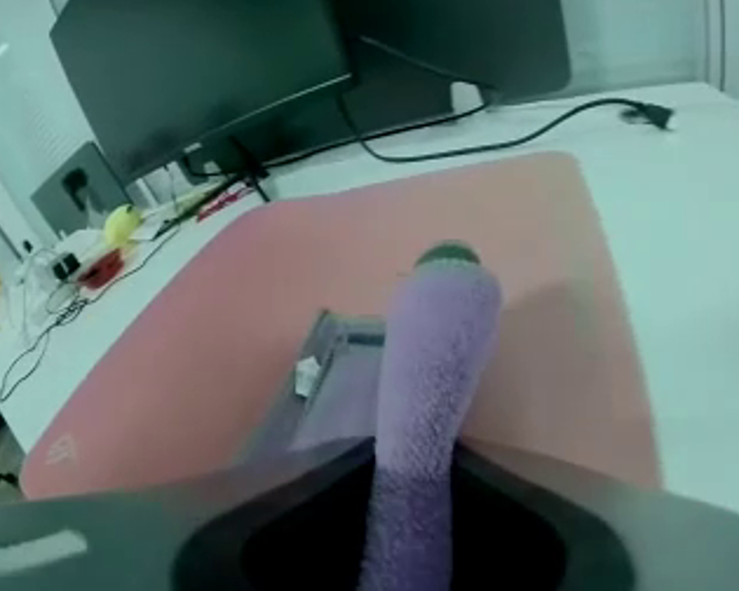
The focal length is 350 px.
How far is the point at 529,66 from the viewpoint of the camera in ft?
1.348

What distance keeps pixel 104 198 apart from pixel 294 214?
0.912 meters

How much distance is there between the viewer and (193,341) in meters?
0.308

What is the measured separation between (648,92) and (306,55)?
46.1cm

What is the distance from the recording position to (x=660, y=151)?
252mm

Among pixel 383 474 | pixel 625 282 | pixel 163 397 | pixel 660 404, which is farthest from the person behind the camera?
pixel 163 397

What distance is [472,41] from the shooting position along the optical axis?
0.415 m

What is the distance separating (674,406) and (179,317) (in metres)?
0.402

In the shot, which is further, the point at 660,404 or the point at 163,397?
the point at 163,397

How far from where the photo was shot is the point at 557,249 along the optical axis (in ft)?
0.703

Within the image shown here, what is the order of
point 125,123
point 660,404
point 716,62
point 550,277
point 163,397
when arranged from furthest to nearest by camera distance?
1. point 125,123
2. point 716,62
3. point 163,397
4. point 550,277
5. point 660,404

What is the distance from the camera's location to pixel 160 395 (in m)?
0.268

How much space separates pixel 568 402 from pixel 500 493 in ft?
0.295

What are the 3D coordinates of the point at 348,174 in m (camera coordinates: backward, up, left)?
(-0.495, 0.172, 0.033)

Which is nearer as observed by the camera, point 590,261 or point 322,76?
point 590,261

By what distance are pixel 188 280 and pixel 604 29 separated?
654 millimetres

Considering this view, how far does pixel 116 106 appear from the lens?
564 millimetres

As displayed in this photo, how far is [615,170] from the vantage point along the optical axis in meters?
0.258

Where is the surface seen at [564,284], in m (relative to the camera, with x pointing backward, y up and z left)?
(-0.191, 0.005, -0.114)

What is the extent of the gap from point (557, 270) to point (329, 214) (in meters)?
0.266

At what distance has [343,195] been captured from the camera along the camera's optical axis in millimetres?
426

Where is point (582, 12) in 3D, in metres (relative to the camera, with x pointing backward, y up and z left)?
(-0.359, 0.399, -0.289)

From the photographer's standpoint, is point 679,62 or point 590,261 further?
point 679,62
